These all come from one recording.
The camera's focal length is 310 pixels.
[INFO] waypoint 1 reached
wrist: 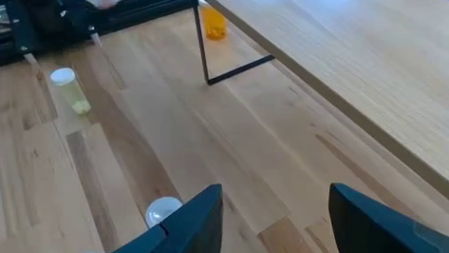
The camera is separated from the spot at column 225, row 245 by 292 millimetres.
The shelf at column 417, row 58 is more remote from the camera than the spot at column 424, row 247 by 176 millimetres.
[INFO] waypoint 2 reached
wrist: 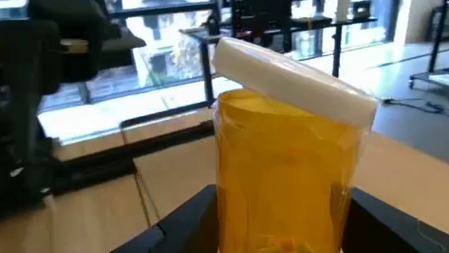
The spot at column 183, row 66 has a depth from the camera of 3742 millimetres.
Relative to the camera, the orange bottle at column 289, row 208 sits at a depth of 80 millimetres.
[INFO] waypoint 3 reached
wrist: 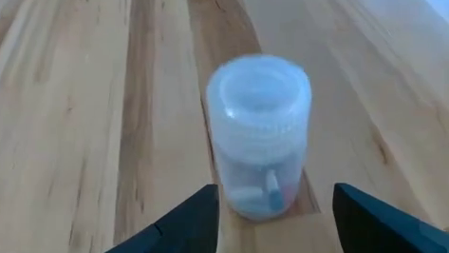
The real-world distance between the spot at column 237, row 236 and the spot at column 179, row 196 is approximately 32 millimetres.
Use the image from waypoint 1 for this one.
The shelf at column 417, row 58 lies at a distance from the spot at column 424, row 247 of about 223 millimetres.
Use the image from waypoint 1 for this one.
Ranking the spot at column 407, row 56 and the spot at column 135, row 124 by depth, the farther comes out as the spot at column 135, row 124.
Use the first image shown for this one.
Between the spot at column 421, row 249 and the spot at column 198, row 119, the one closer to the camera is the spot at column 421, row 249.
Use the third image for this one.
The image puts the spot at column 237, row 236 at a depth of 124 millimetres.
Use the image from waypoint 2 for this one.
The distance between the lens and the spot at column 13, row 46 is 186 millimetres.
